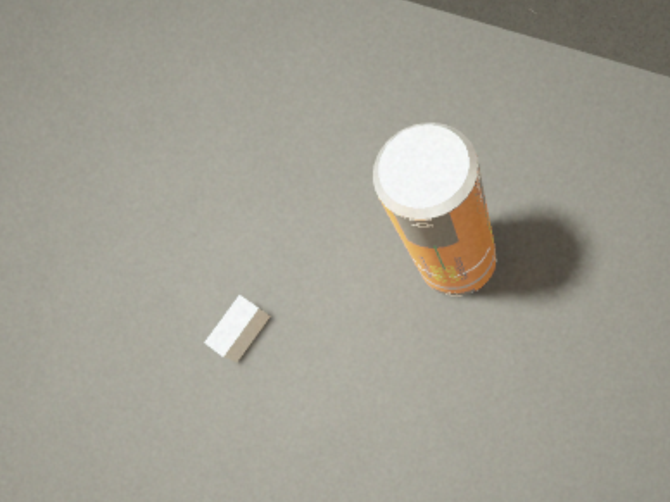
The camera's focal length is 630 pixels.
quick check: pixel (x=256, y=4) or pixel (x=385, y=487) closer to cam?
pixel (x=385, y=487)
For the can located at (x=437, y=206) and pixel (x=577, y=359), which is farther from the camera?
pixel (x=577, y=359)
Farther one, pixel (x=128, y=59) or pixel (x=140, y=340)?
pixel (x=128, y=59)
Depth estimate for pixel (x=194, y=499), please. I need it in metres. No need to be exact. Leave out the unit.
0.43
